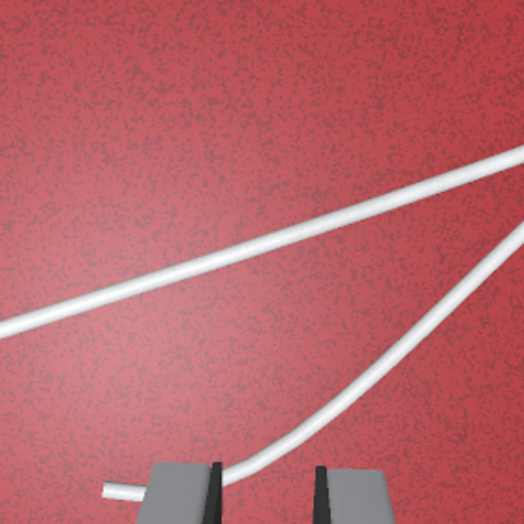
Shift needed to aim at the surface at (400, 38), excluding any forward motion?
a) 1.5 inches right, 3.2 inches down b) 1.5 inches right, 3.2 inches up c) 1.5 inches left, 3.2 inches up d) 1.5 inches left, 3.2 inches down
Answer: b) 1.5 inches right, 3.2 inches up
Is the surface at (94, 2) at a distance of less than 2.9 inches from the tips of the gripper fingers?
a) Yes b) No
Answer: b) No
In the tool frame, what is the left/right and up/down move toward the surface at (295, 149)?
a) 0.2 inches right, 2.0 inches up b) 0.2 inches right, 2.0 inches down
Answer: a) 0.2 inches right, 2.0 inches up
